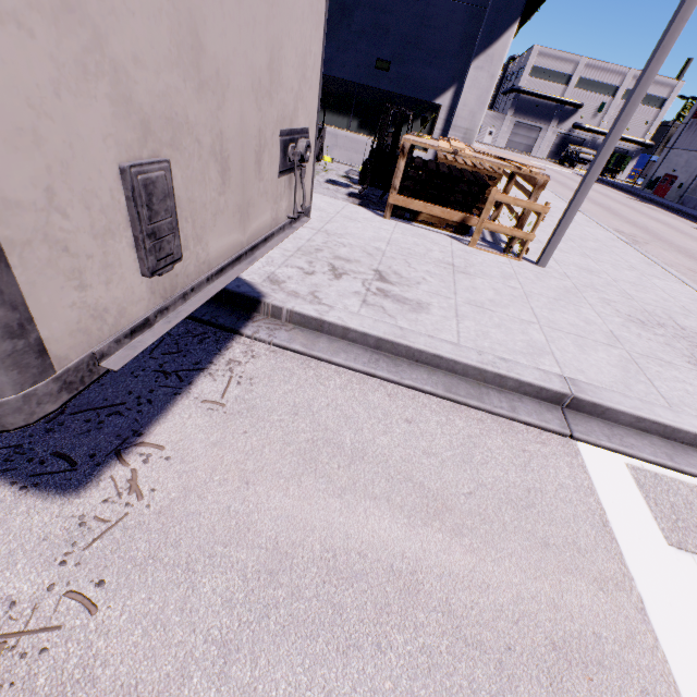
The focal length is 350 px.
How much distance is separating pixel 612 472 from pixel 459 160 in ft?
32.3

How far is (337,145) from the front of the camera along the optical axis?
43.5 feet

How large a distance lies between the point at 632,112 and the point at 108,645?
352 inches

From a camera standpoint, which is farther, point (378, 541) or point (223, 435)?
point (223, 435)

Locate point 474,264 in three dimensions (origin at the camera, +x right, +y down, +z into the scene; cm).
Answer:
(240, -161, 664)

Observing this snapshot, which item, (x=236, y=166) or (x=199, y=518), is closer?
(x=236, y=166)

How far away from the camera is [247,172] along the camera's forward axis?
5.76 feet

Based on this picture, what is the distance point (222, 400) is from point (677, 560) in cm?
387

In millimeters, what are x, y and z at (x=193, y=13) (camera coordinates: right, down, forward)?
(-513, -1106, 1151)

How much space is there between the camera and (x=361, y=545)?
2305mm

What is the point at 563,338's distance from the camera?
486cm

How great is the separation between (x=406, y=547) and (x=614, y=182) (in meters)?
61.8

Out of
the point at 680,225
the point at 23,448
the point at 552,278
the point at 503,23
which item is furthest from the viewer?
the point at 680,225

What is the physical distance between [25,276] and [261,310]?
3.23m

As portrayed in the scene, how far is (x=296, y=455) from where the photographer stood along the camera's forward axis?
2.75 meters

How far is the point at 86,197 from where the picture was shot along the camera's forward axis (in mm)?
943

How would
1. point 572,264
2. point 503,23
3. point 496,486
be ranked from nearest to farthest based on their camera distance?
point 496,486 → point 572,264 → point 503,23

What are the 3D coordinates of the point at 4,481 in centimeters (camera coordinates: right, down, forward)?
(-213, 83, 216)

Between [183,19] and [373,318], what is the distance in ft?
10.5

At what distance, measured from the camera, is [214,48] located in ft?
4.23

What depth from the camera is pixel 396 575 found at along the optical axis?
2.20 meters

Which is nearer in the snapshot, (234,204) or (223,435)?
(234,204)

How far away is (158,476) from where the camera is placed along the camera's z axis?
2.38m
